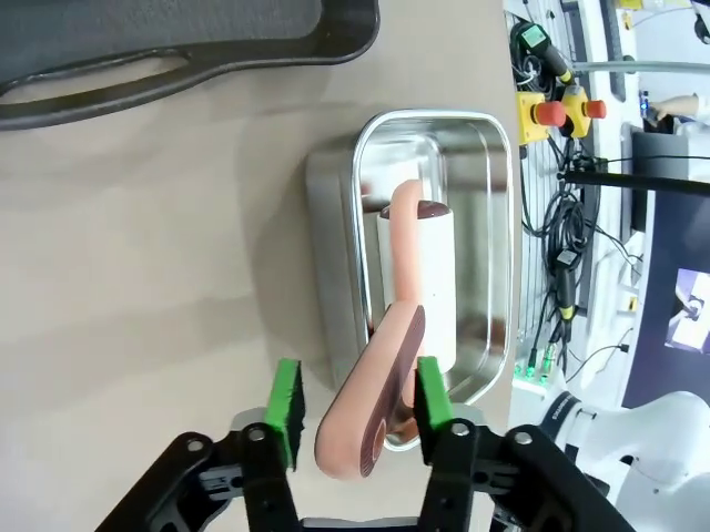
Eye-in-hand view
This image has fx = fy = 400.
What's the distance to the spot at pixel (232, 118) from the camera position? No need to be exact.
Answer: 181 mm
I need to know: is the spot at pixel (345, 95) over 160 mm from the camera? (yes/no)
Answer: Yes
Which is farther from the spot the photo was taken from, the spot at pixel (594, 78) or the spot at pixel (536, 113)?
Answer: The spot at pixel (594, 78)
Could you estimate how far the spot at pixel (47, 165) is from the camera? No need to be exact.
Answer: 132 mm
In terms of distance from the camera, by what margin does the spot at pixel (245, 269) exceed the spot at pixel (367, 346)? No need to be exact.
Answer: 27 mm
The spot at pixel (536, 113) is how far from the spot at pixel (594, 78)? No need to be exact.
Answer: 409 mm
